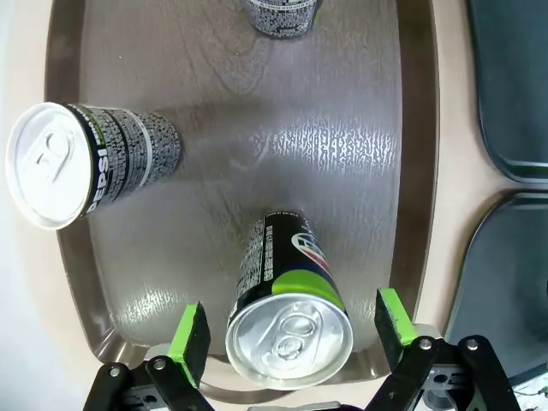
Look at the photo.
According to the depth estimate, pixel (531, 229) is 23 centimeters from the camera.
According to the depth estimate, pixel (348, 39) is 19 centimeters from the camera.
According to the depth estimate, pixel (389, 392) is 7 centimeters from the camera.
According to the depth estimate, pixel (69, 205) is 10 centimeters from the camera.
